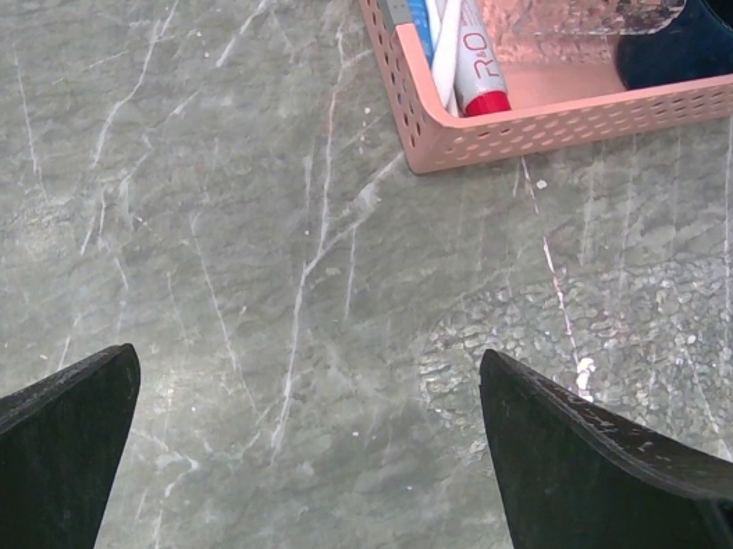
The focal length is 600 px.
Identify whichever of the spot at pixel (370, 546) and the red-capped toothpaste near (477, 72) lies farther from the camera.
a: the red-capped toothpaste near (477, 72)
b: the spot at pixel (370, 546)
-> a
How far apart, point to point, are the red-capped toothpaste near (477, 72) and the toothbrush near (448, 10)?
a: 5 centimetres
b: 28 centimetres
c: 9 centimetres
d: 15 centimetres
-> a
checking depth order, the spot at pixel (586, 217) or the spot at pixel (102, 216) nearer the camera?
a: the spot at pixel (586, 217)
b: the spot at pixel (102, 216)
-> b
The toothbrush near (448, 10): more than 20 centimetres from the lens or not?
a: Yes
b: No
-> a
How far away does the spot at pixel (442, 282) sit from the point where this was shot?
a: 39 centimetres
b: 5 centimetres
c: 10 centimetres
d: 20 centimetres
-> a
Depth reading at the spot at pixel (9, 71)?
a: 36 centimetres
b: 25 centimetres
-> a
